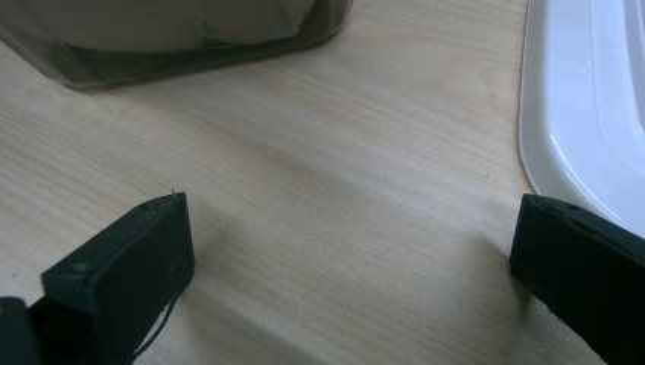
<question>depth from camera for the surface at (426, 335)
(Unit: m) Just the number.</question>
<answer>0.087</answer>
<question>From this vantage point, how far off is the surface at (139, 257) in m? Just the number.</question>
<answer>0.060</answer>
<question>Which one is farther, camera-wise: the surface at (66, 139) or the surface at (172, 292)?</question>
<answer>surface at (66, 139)</answer>
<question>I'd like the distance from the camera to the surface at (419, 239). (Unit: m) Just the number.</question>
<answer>0.100</answer>
